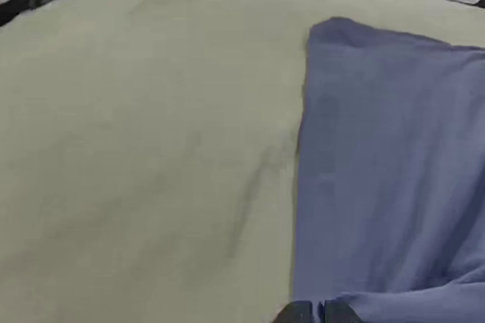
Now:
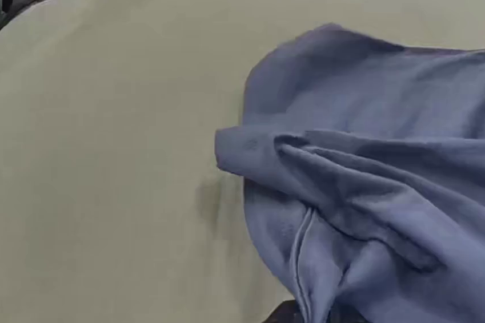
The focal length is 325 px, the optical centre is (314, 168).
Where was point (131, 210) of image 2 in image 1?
[215, 94]
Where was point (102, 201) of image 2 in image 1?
[190, 88]
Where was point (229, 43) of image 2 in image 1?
[280, 26]
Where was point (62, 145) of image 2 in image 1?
[148, 62]
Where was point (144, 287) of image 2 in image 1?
[225, 127]
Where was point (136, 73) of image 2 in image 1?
[207, 33]
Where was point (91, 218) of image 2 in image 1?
[181, 96]
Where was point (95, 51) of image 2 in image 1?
[165, 18]
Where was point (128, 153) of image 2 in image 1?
[209, 69]
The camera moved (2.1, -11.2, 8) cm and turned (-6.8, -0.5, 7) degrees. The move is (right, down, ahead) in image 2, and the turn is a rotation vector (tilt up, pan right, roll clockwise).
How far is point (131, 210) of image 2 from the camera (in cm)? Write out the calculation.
Match in image 1: (215, 94)
Lens distortion: too large to triangulate
Depth by eye ≈ 18.2 cm
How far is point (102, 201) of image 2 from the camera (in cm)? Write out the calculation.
Match in image 1: (190, 88)
Lens distortion: too large to triangulate
Depth by eye ≈ 18.6 cm
